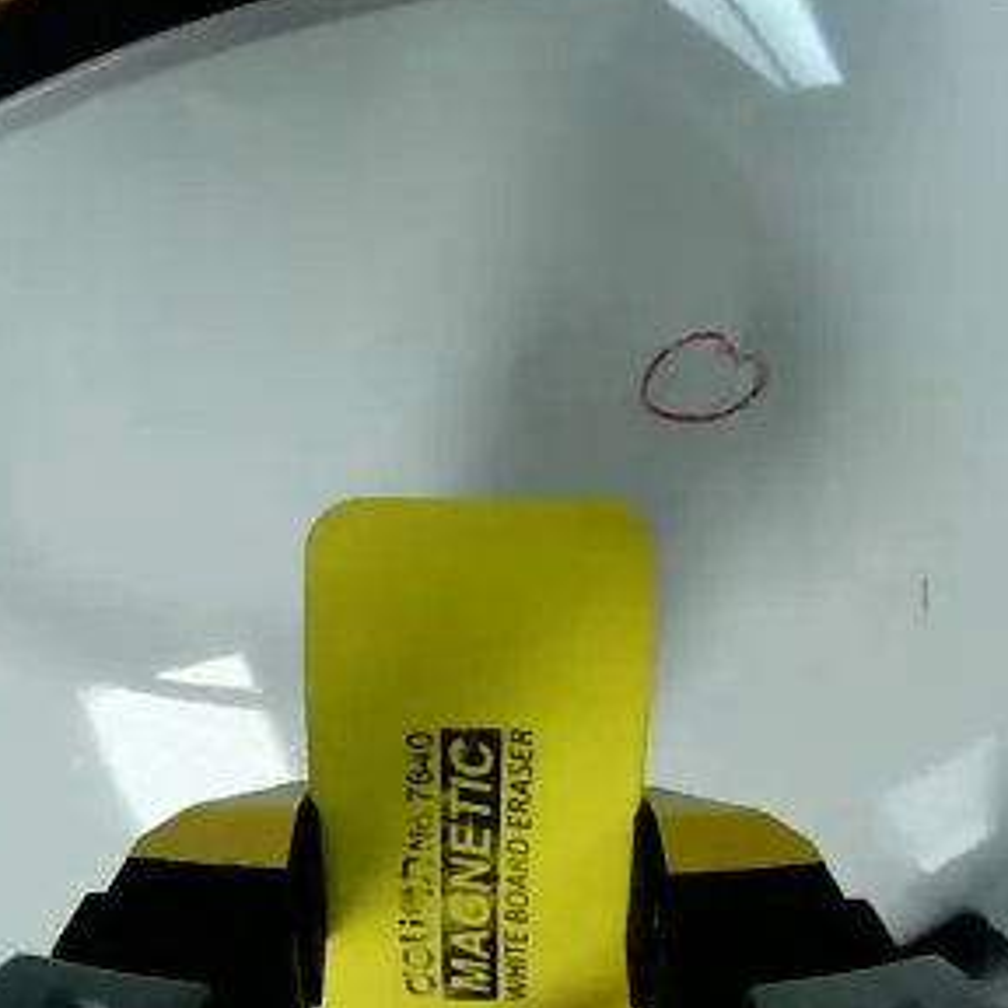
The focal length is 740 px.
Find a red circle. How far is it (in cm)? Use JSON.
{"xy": [701, 372], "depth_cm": 21.0}
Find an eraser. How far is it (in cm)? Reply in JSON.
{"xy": [477, 796], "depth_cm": 8.8}
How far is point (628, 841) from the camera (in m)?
0.087
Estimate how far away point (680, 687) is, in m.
0.213
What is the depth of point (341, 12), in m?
0.198
